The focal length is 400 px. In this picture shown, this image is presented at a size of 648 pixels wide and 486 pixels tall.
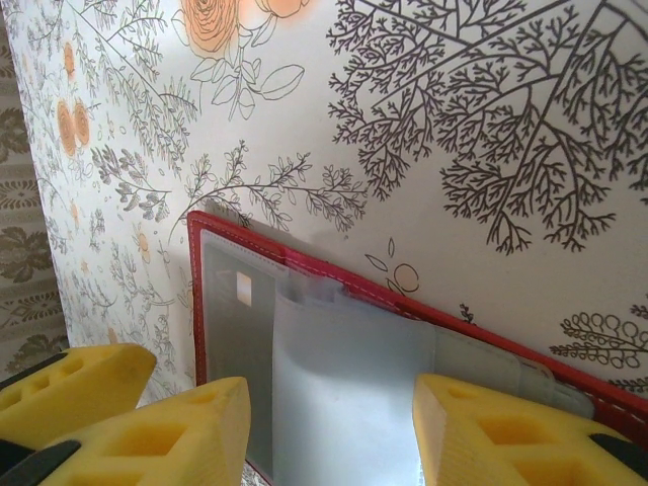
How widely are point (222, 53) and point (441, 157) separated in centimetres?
9.1

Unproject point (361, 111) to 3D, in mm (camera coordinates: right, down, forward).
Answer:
(9, -33, 99)

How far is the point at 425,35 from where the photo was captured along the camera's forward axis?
0.083 m

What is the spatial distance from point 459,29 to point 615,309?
0.060 metres

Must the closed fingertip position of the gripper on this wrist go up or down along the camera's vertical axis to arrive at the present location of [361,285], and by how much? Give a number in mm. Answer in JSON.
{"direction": "up", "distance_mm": 24}

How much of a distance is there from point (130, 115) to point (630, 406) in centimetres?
22.4

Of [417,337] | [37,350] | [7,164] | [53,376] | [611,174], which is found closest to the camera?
[611,174]

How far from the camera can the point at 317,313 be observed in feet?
0.359

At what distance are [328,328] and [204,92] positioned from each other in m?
0.101

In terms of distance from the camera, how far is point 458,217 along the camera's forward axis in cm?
8.7

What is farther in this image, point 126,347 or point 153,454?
point 126,347

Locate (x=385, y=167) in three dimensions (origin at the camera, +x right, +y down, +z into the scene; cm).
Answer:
(1.4, -1.8, 9.7)

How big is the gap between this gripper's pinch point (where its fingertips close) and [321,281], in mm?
34

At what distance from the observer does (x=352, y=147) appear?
103 mm

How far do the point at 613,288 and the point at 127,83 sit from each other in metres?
0.214

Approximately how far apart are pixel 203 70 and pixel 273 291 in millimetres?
86

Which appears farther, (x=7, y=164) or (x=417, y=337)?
(x=7, y=164)

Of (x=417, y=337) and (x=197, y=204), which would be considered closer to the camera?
(x=417, y=337)

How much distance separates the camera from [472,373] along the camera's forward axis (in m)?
0.088

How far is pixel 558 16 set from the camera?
0.066 m

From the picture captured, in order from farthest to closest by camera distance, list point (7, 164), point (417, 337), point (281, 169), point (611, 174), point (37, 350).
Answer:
1. point (37, 350)
2. point (7, 164)
3. point (281, 169)
4. point (417, 337)
5. point (611, 174)

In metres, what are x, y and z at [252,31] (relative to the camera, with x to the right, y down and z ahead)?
(-0.023, -0.065, 0.122)

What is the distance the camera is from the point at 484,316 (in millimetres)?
87

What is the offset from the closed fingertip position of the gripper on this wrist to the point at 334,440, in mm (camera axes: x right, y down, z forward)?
(1, 22, 21)

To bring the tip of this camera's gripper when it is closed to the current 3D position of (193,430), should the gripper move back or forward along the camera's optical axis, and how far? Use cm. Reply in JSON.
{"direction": "back", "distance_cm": 2.7}

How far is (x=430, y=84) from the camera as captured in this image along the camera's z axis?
8.5 centimetres

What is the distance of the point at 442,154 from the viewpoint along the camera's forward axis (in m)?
0.086
